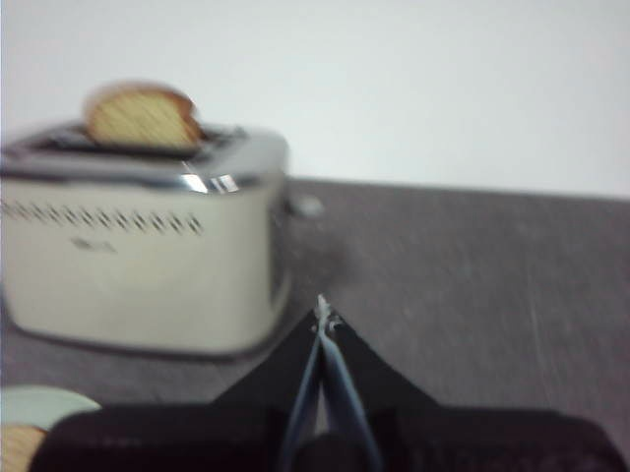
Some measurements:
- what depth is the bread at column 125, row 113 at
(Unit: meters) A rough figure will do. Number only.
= 0.37
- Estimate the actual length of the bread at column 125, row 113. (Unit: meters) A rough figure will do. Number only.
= 0.09
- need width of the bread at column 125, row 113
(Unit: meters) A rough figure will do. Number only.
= 0.05
